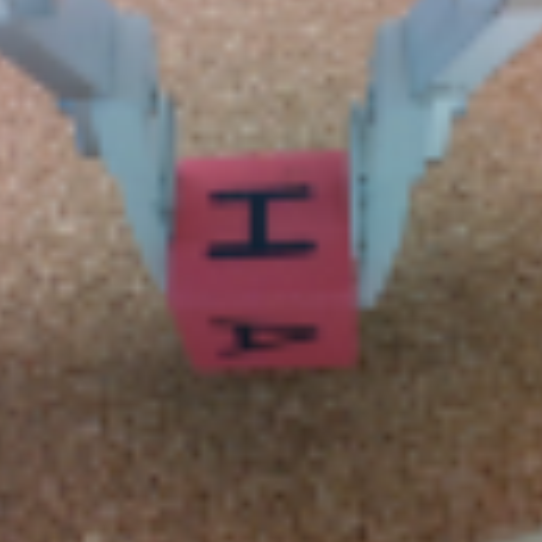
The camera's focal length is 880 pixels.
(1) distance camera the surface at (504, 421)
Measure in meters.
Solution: 0.184
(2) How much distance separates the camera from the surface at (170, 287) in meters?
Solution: 0.176
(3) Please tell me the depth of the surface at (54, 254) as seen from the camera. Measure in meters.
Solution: 0.218
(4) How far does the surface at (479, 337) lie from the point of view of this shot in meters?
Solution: 0.194
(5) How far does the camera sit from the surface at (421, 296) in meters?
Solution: 0.200
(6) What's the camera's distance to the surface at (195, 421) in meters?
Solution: 0.192
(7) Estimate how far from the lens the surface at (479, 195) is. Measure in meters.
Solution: 0.212
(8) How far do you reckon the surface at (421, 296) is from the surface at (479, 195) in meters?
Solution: 0.031
